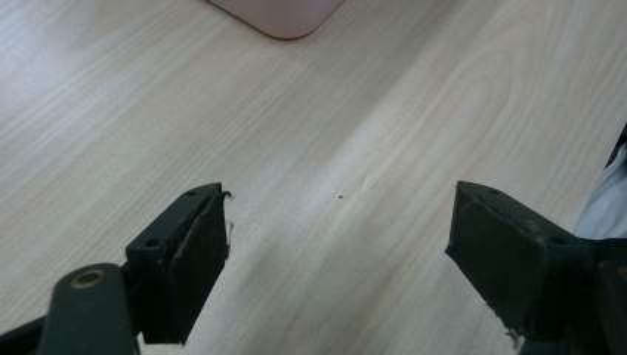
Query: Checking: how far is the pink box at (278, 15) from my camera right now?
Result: 15.3 cm
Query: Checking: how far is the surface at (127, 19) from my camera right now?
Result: 17.5 cm
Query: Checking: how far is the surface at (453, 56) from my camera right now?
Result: 16.4 cm
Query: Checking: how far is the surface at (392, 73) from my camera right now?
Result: 16.0 cm
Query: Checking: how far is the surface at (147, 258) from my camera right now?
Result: 6.4 cm
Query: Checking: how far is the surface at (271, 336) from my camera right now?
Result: 11.5 cm
